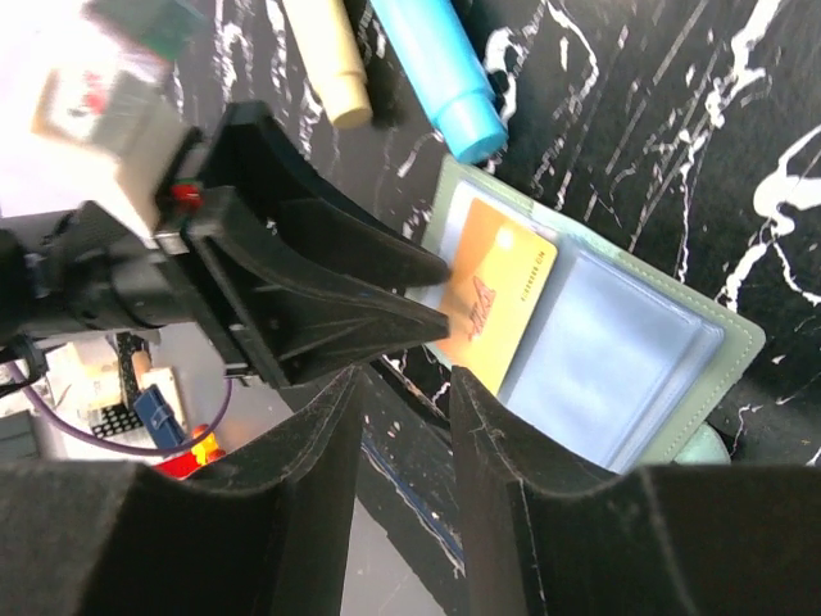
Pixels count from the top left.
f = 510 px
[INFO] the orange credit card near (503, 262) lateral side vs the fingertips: Right
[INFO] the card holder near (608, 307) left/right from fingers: Right 7.9 cm
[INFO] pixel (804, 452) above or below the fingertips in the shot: Below
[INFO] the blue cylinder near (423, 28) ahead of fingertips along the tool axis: 15.6 cm
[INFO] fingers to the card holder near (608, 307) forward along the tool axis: 4.8 cm
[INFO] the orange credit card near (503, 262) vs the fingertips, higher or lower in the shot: Higher
